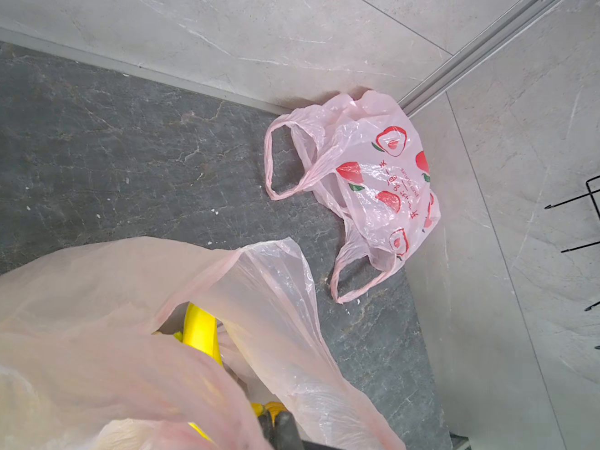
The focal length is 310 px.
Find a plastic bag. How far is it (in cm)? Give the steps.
Location: (355, 139)
Endpoints: (307, 106), (404, 261)
Apparent span = sqrt((404 - 307)**2 + (261 - 106)**2) = 183 px
Real span ~ 35.0 cm
Depth = focal length * real span / apparent span = 310 * 35.0 / 183 = 59.3 cm
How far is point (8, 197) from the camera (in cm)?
35.5
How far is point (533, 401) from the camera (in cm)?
58.7
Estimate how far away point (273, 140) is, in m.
0.60
